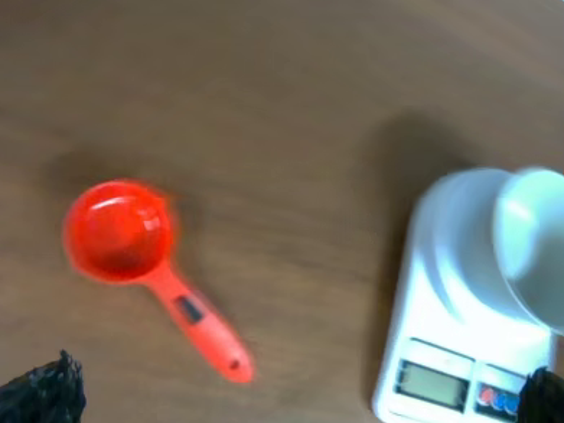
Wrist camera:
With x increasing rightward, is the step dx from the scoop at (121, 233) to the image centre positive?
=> yes
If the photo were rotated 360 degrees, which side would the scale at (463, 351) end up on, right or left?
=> right
